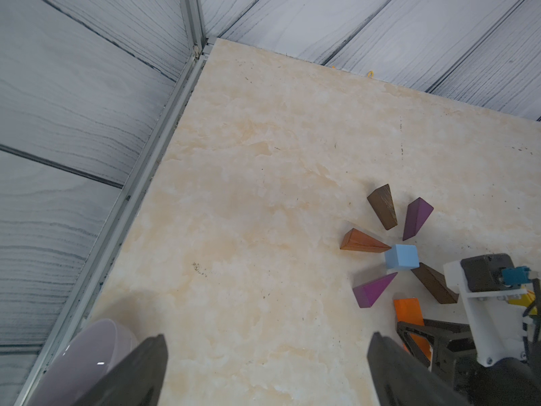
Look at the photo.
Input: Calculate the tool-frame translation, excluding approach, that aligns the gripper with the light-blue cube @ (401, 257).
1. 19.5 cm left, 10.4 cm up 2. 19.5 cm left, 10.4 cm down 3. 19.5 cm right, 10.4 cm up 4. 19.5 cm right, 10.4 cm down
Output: 4. 19.5 cm right, 10.4 cm down
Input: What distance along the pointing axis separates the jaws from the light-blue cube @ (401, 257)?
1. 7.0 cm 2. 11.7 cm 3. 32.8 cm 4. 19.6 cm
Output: 4. 19.6 cm
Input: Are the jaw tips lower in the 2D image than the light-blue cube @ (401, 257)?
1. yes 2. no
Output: 1. yes
